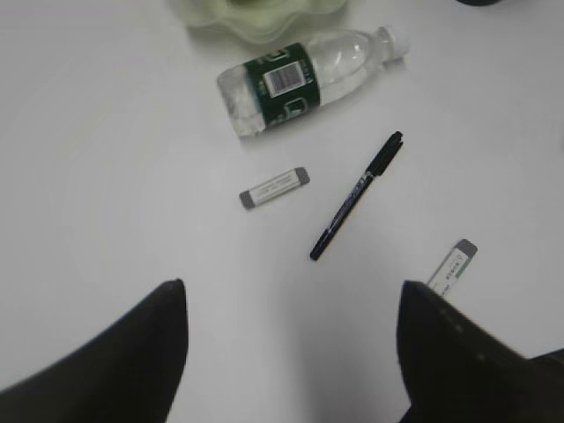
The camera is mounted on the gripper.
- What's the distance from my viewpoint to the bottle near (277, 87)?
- 36.2 cm.
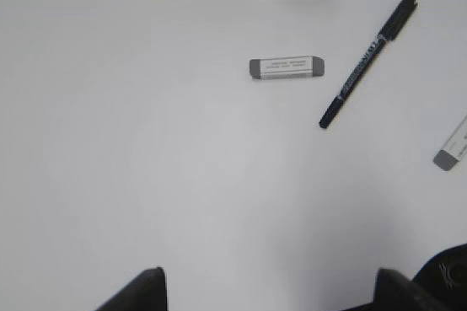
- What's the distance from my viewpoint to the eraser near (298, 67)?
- 36.1 cm.
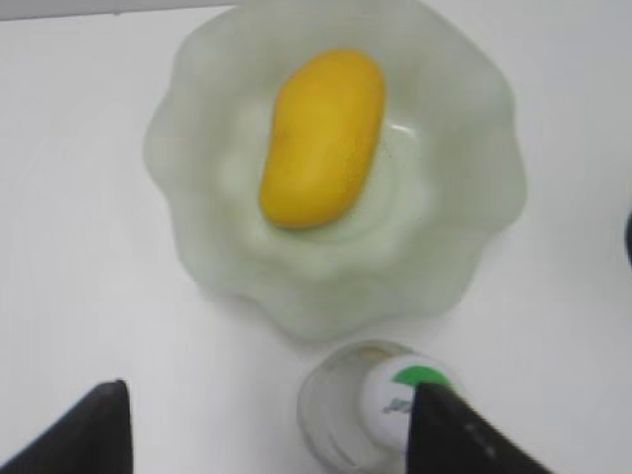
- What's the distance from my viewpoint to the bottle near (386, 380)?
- 20.3 cm.
